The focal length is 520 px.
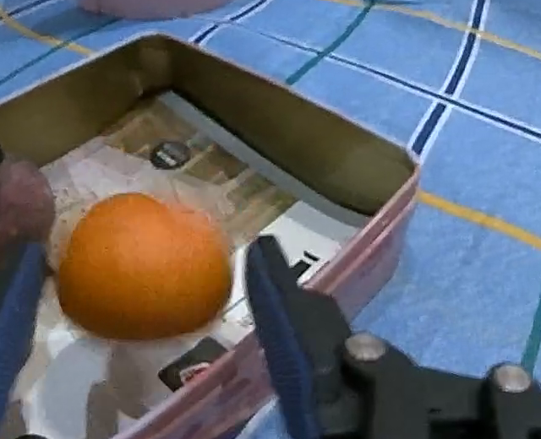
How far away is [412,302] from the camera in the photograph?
185 millimetres

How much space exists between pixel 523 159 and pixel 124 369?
20.3 cm

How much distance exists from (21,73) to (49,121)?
0.101 metres

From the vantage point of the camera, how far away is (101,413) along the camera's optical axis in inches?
5.95

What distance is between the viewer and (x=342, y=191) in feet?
0.677

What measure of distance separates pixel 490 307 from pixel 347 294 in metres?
0.065

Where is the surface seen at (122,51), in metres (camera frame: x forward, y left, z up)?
(0.224, 0.068, 0.078)

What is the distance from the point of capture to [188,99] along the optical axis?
24.8cm

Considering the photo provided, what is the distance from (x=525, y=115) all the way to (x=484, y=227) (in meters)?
0.095

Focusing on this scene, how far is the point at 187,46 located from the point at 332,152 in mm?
85

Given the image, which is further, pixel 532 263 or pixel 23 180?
pixel 532 263

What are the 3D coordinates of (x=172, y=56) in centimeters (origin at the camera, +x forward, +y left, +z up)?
(23.4, 4.6, 7.8)

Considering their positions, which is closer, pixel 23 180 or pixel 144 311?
pixel 144 311

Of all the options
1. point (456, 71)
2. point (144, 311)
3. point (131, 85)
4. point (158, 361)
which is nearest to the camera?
point (144, 311)

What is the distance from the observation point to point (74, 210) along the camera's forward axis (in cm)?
21.1

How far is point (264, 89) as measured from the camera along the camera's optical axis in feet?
0.669

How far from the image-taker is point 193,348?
0.169m

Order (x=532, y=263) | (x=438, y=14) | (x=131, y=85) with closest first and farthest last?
(x=532, y=263)
(x=131, y=85)
(x=438, y=14)

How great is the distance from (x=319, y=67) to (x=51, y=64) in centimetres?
16.7

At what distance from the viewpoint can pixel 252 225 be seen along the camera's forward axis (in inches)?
8.23

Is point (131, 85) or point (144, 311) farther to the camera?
point (131, 85)

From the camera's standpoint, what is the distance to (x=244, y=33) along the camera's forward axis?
318 millimetres

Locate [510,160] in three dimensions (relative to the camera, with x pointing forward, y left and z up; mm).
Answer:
(235, -120, 23)
